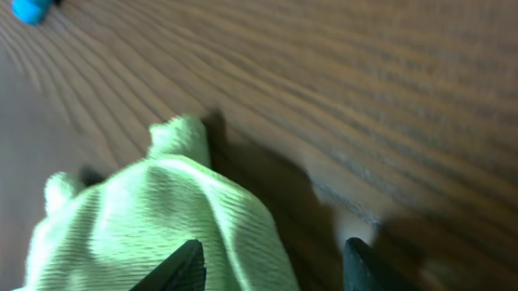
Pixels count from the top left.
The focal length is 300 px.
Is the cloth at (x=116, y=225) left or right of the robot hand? left
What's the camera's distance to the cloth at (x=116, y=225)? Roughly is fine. about 5 in
